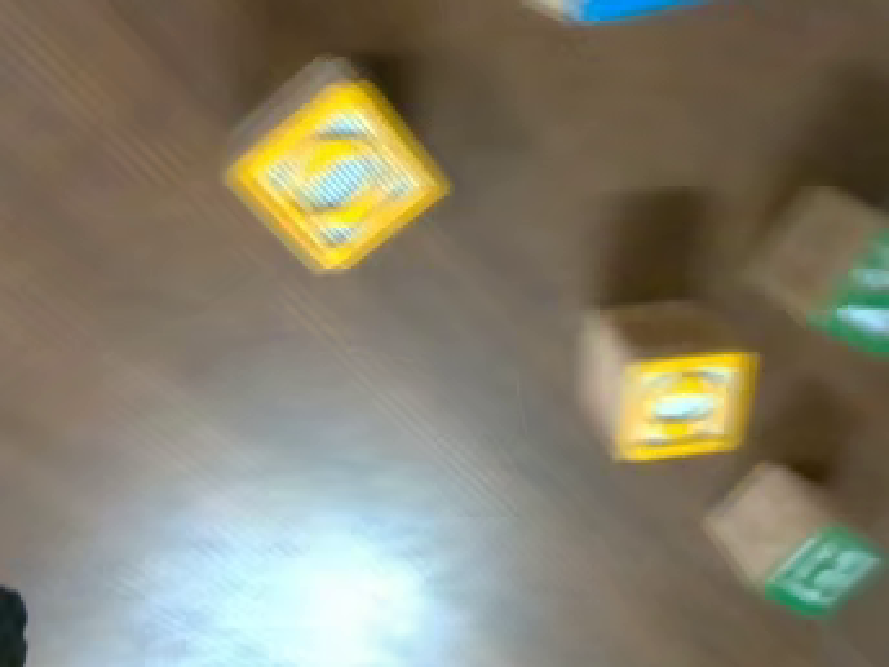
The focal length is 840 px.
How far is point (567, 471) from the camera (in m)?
0.257
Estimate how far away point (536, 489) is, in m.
0.258
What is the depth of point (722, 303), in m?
0.238
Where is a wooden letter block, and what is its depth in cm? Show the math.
Location: (668, 368)
Edges: (669, 303), (669, 456)
Span in the image = 456 - 303 = 153 px
Real span: about 4.1 cm
Depth = focal length * real span / span in the image = 840 * 4.1 / 153 = 22.5 cm
